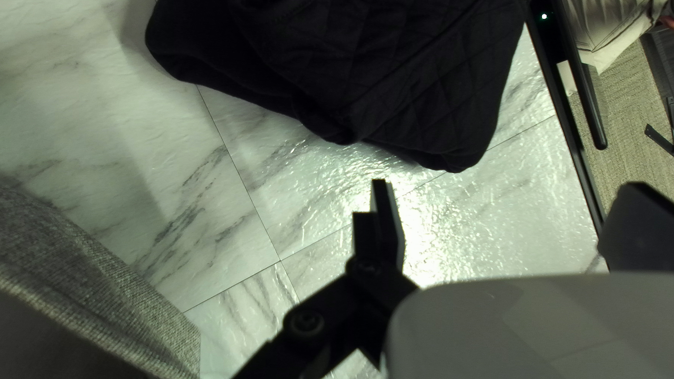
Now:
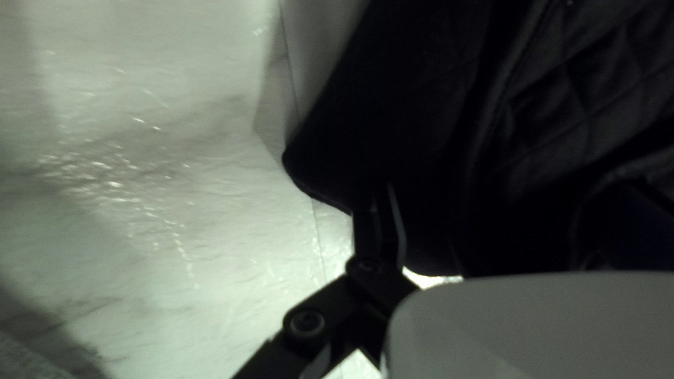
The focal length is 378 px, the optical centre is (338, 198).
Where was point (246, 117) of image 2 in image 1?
[121, 16]
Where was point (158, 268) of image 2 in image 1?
[83, 134]
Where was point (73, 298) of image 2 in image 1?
[23, 163]
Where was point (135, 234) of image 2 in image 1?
[60, 111]
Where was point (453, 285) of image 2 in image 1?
on the gripper
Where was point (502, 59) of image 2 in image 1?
out of view
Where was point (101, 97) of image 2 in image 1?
[12, 15]
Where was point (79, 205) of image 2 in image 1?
[13, 93]
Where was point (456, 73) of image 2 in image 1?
out of view
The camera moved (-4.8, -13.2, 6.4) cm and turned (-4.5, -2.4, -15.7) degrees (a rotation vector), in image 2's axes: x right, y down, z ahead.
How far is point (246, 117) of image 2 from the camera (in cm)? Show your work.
Match in image 1: (121, 16)
Lens distortion: small
With the camera's turn undone = (121, 16) rotated by (4.5, 2.4, 15.7) degrees = (194, -70)
Parallax in y = -70 - 117 = -187 px
Pixels from centre = -70 - 198 = -268 px
Depth = (focal length × move down - pixels from centre × move ahead) / parallax = (378 × (-13.2) - (-268) × 6.4) / (-187) = (-4989.6 - (-1715.2)) / (-187) = -3274.4 / (-187) = 17.5 cm
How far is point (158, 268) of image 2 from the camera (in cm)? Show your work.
Match in image 1: (83, 134)
Lens distortion: small
With the camera's turn undone = (83, 134) rotated by (4.5, 2.4, 15.7) degrees = (130, 41)
Parallax in y = 41 - 268 = -227 px
Pixels from centre = 41 - 198 = -157 px
Depth = (focal length × move down - pixels from centre × move ahead) / parallax = (378 × (-13.2) - (-157) × 6.4) / (-227) = (-4989.6 - (-1004.8)) / (-227) = -3984.8 / (-227) = 17.6 cm
